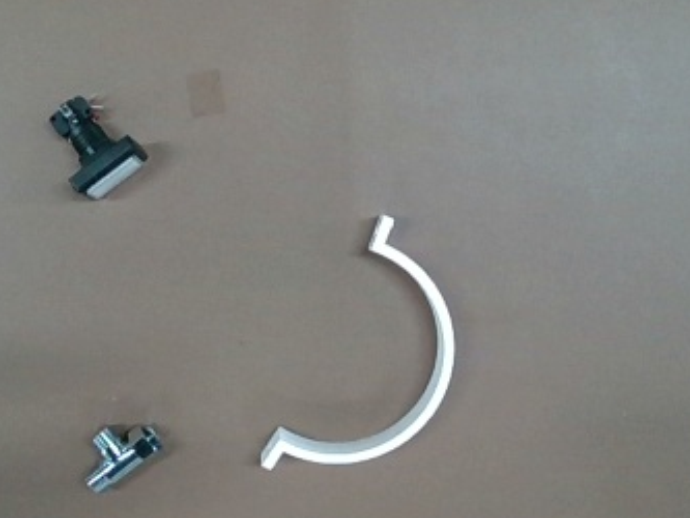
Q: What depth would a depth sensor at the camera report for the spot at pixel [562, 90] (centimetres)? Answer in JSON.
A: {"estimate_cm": 57.3}
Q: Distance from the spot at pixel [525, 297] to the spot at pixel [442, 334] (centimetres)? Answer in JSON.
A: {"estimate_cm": 6.6}
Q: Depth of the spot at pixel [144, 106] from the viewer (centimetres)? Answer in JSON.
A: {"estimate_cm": 54.7}
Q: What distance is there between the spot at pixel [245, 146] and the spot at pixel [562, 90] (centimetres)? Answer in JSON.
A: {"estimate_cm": 21.9}
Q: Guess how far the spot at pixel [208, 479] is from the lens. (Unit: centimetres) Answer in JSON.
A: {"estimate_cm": 56.5}
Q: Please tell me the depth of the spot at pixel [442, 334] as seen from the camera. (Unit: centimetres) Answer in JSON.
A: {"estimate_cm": 56.3}
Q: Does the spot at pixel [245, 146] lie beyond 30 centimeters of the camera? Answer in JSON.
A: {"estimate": true}
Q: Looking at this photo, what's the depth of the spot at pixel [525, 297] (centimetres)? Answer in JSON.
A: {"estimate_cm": 57.9}
